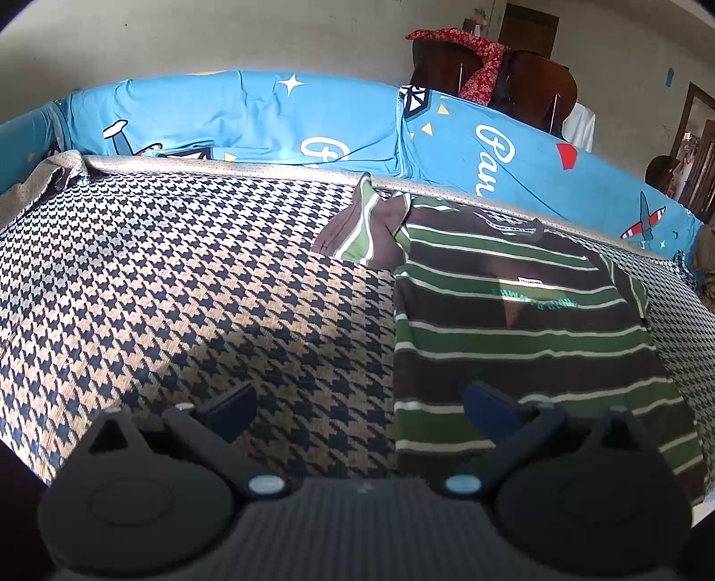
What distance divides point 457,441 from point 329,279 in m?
0.190

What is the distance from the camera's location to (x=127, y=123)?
1.357 ft

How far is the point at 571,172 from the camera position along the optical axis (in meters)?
0.525

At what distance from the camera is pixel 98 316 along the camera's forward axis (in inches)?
8.72

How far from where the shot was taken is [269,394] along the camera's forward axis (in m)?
0.211

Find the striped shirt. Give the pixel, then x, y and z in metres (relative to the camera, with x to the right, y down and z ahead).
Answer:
(514, 322), at (0.150, 0.015, 0.308)

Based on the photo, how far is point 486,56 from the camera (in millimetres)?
968

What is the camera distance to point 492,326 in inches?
11.76

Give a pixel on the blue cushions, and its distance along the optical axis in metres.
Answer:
[250, 121], 0.451 metres

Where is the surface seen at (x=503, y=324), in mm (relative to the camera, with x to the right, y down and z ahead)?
(135, 16, 304)

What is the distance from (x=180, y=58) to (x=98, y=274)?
0.790 metres

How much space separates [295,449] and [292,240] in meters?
0.236

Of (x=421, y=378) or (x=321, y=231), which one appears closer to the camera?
(x=421, y=378)

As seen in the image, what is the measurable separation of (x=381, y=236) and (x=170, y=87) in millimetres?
466

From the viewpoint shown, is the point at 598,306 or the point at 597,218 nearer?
the point at 598,306

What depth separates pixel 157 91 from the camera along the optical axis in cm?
40.2

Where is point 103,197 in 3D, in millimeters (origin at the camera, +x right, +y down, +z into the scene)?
(-372, -158, 348)

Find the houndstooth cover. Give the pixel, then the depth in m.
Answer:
(179, 277), 0.280 m

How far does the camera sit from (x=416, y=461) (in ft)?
0.620

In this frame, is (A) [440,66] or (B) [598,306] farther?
(A) [440,66]
